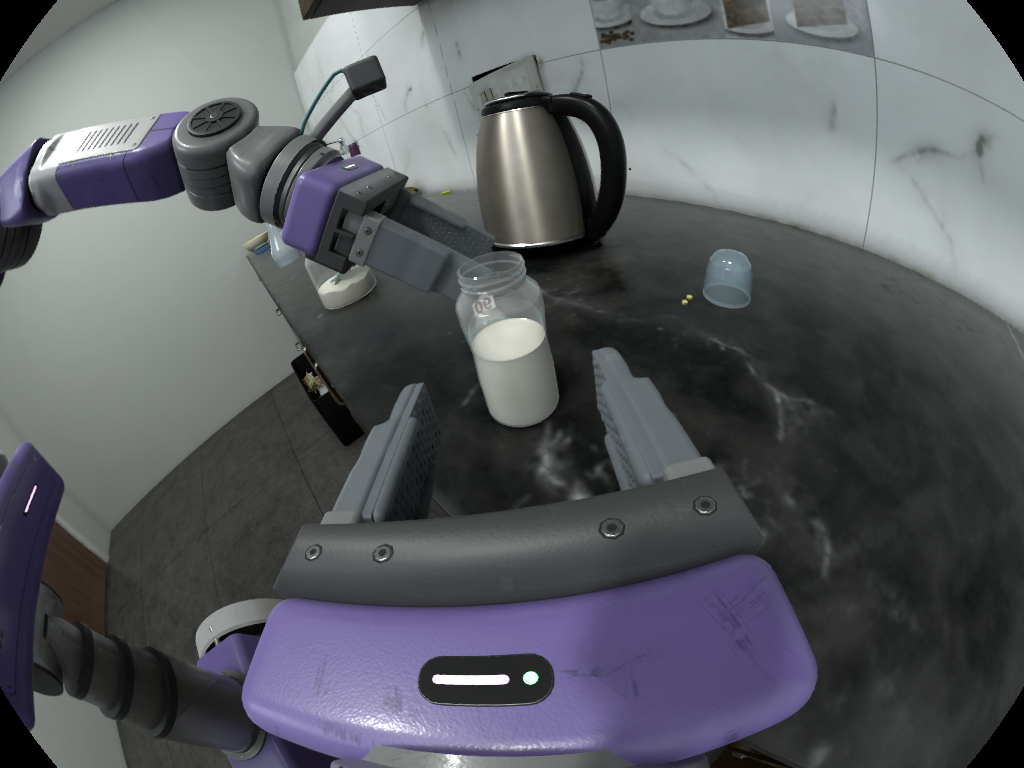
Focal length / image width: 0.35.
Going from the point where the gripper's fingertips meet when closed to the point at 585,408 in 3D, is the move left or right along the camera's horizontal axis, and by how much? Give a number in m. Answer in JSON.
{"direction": "right", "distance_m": 0.045}

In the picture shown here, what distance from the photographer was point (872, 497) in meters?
0.117

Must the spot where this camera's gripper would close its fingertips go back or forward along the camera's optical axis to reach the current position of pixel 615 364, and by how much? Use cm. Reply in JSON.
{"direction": "back", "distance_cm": 2.6}

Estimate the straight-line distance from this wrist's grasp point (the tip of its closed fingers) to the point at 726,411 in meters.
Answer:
0.134

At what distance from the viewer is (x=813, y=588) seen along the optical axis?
0.332ft

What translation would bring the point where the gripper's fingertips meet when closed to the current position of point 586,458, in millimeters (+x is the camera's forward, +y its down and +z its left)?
(36, 36, -40)

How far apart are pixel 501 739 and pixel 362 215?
21.6cm

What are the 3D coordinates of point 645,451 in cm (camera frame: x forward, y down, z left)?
(8.6, 1.7, -3.4)

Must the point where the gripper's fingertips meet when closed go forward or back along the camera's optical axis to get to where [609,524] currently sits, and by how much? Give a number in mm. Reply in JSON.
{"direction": "back", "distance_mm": 96}

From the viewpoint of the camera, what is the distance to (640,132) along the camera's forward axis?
489 mm

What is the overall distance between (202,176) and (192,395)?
2.122 m

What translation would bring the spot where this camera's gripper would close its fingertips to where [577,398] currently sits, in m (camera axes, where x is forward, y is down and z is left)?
(0.071, 0.005, -0.041)

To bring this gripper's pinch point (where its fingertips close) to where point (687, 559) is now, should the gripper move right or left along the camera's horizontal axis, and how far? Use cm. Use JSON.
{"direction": "right", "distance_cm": 2.8}

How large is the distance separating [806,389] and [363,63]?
14.14 inches

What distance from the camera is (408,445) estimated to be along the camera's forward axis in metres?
0.114

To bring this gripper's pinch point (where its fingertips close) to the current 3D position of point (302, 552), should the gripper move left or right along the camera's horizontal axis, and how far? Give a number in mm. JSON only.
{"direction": "left", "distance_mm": 46}

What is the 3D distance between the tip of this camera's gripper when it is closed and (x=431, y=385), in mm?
127

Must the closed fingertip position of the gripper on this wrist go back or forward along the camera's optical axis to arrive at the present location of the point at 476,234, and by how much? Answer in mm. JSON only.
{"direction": "forward", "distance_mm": 105}

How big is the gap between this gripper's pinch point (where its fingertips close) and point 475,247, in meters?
0.161

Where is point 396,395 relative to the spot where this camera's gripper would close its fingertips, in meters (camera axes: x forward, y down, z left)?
(0.111, 0.004, 0.089)
